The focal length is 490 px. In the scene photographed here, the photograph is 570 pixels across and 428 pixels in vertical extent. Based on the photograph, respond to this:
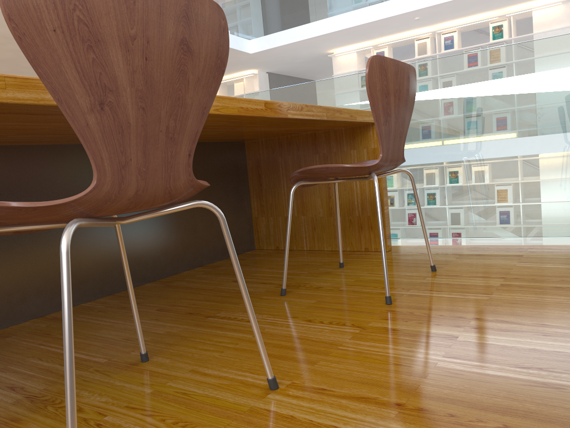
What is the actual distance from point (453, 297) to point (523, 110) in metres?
0.97

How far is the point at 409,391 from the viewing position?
0.86 meters

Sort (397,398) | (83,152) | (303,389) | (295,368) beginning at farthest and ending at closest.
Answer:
(83,152)
(295,368)
(303,389)
(397,398)

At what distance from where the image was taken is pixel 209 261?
7.44 feet

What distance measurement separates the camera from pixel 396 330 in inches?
46.0

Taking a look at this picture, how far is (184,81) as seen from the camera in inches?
30.1

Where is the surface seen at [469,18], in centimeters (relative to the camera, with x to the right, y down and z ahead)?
(273, -290, 731)

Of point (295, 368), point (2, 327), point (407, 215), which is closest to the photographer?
point (295, 368)

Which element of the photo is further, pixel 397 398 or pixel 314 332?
pixel 314 332

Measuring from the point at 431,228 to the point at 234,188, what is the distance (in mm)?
946

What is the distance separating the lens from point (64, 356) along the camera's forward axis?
603 millimetres

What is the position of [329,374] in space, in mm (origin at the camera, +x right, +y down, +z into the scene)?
(86, 312, 963)

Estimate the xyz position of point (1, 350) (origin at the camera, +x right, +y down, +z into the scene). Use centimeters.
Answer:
(-75, 36, 130)

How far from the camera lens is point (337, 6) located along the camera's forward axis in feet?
24.2

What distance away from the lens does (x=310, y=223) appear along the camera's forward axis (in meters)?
2.35

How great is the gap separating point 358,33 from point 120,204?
7540mm

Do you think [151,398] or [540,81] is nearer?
[151,398]

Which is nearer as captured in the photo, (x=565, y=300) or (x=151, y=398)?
(x=151, y=398)

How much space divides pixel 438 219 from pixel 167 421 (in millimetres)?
1608

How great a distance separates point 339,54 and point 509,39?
2734 mm

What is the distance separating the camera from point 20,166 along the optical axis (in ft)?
5.13

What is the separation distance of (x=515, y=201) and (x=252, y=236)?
4.06ft

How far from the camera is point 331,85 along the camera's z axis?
7.59 feet
